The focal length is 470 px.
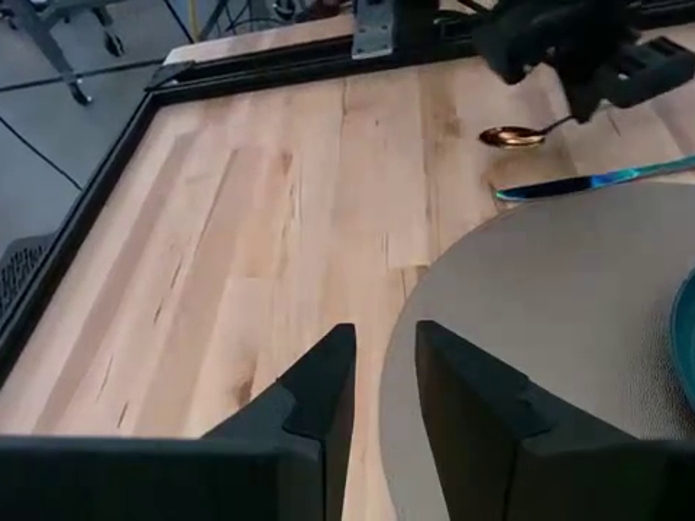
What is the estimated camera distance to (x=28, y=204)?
2144 mm

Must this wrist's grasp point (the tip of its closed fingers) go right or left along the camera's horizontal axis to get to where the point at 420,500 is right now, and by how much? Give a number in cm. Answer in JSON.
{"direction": "right", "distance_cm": 3.4}

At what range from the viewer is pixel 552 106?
1.592 feet

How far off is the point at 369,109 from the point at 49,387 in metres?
0.428

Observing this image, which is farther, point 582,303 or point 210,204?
point 210,204

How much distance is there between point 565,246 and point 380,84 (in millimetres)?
326

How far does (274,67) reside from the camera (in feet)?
2.115

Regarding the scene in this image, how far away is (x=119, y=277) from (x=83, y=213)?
11.8 centimetres

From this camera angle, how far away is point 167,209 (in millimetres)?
510

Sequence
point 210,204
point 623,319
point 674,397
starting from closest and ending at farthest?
point 674,397 < point 623,319 < point 210,204

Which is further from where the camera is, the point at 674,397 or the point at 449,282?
the point at 449,282

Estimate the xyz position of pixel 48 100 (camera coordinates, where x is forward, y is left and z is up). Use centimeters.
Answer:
(284.6, 183.7, 98.3)

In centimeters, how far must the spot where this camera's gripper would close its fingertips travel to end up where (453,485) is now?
3.6

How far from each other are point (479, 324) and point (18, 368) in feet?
1.289

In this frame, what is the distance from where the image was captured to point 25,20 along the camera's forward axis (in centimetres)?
250.7

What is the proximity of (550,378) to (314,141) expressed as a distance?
356mm

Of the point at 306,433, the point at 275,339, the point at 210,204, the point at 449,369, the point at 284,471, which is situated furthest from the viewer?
the point at 210,204

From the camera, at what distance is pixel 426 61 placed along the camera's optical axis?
0.591 meters

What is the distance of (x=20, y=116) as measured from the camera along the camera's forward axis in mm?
2788

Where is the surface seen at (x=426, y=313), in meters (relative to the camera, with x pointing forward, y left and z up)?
(0.357, -0.060, -0.040)

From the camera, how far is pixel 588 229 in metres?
0.375

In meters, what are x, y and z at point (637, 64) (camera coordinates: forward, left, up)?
(0.325, -0.202, 0.136)

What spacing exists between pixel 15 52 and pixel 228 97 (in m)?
3.810

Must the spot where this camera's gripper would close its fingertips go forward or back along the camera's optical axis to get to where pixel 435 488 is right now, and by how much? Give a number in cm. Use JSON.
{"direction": "forward", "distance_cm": 16.6}

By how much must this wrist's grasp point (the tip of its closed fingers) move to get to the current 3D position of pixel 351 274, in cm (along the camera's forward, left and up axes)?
(28.8, 0.6, 0.9)

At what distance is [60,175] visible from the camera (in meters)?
2.249

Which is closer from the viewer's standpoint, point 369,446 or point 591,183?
point 369,446
